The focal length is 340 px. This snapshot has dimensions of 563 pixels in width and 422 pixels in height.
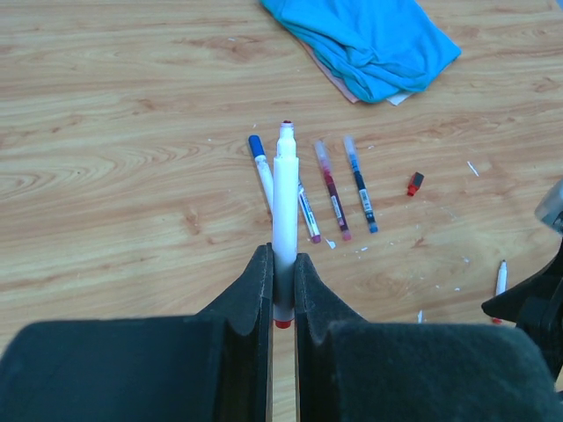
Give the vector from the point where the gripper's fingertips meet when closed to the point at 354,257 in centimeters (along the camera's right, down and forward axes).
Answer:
(8.3, 3.4, 26.9)

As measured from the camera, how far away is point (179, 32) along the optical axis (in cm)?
51.3

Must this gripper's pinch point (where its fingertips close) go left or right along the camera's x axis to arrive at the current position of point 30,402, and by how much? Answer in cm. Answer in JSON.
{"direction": "left", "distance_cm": 2.2}

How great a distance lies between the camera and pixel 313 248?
0.415 meters

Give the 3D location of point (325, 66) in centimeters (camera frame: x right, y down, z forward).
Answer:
(6.0, -22.6, 52.3)

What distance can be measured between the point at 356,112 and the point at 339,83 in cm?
5.2

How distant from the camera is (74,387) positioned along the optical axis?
3.1cm

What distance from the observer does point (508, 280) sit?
0.437m

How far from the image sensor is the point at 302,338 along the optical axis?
0.041 metres

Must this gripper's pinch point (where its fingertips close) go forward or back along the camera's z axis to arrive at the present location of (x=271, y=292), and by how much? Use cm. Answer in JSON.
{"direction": "back", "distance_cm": 5.4}

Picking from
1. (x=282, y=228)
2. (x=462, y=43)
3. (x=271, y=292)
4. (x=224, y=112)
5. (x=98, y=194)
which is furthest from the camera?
(x=462, y=43)

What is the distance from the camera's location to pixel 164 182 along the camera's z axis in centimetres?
41.8

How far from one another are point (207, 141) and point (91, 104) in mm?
158

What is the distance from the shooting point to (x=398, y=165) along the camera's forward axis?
18.88 inches

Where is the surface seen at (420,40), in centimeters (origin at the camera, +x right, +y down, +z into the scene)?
(21.3, -27.6, 54.1)

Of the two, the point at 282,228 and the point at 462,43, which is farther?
the point at 462,43

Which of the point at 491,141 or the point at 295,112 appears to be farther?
the point at 491,141

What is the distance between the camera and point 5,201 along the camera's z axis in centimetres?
38.0

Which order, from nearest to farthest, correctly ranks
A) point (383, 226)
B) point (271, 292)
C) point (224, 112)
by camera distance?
point (271, 292), point (383, 226), point (224, 112)

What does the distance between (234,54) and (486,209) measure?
426mm

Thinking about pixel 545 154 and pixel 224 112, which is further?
pixel 545 154

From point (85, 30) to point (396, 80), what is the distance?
45.5cm

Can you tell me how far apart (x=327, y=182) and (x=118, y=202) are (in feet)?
0.837

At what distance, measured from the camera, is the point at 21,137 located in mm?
412

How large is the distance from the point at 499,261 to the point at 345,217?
212 mm

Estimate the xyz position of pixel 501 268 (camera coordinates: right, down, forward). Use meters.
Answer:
(0.275, 0.070, 0.435)

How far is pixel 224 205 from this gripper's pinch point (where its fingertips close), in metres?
0.281
